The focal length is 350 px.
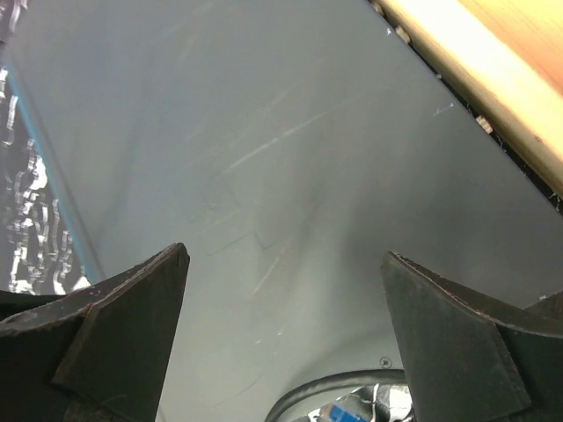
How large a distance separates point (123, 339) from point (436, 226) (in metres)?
0.136

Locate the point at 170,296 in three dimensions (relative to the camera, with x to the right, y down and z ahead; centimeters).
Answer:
(-4.3, 3.1, 12.8)

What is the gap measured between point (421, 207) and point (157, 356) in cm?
12.9

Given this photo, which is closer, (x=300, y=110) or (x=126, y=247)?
(x=300, y=110)

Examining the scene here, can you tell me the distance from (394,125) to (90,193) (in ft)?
0.815

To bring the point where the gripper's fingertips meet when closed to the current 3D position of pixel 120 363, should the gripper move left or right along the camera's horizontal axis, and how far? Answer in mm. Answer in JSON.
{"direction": "left", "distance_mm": 42}

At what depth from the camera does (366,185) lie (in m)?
0.176

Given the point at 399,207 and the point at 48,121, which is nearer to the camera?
the point at 399,207

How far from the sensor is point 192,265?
0.232 metres

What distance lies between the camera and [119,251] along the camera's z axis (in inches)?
10.56

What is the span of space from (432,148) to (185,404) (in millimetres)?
224

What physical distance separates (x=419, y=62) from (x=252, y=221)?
123 millimetres

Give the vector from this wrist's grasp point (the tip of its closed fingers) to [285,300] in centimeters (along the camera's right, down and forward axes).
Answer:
(0.2, 3.0, 4.9)

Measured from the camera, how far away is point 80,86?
29.5cm

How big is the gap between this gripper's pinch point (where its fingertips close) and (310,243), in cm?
4.5

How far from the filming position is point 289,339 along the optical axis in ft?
0.645

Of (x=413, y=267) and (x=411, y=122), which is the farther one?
(x=411, y=122)

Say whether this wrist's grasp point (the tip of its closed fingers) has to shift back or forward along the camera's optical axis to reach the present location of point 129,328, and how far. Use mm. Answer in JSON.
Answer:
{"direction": "back", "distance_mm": 53}

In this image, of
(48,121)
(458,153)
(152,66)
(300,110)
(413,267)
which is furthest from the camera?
(48,121)

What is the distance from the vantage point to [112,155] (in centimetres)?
27.4

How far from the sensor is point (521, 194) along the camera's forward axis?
0.144 m

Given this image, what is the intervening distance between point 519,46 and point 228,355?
24.1cm

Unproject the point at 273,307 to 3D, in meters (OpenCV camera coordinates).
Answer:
(-0.007, 0.054, 0.202)

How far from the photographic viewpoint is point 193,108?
0.233 metres

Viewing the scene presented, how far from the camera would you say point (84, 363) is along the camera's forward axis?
0.247 ft

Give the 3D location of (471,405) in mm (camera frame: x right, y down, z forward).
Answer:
(42, 43, 77)

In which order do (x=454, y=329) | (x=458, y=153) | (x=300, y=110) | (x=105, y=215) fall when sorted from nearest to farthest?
1. (x=454, y=329)
2. (x=458, y=153)
3. (x=300, y=110)
4. (x=105, y=215)
